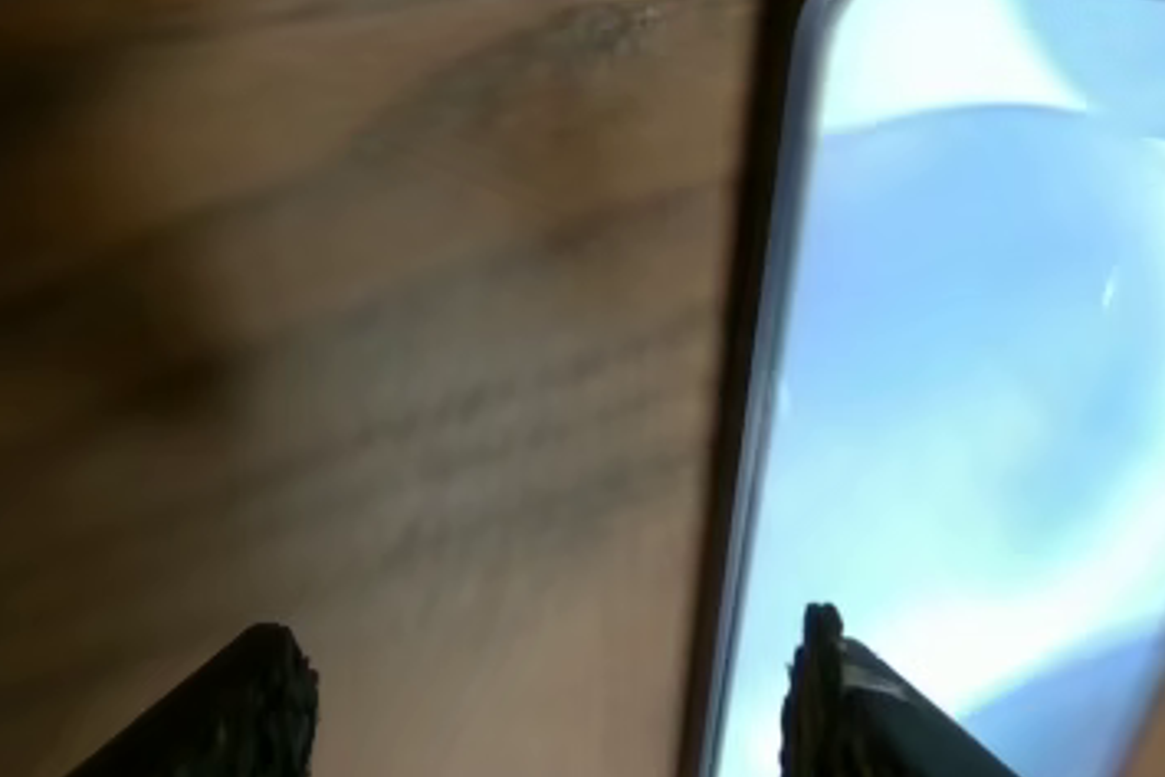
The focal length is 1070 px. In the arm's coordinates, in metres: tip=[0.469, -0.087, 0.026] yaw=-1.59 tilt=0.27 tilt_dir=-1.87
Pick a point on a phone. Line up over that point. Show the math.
Phone: at (1097, 136)
Where the gripper would land: (494, 491)
Gap right in the picture ~ 0.059 m
Gap up in the picture ~ 0.039 m
Picture right, in the arm's axes = (cos(yaw), sin(yaw)) = (cos(-1.59), sin(-1.59)) = (-0.019, -1.000)
Picture up, in the arm's axes = (-sin(yaw), cos(yaw)) = (1.000, -0.019)
Move = gap right * picture right + gap up * picture up = 0.059 * (-0.019, -1.000) + 0.039 * (1.000, -0.019) = (0.038, -0.060) m
New position = tip + move = (0.469, -0.087) + (0.038, -0.060) = (0.507, -0.147) m
Distance to move = sqrt(0.038**2 + (-0.060)**2) = 0.071 m
Lined up before the move (within 0.02 m)? 0.071 >= 0.02, so no
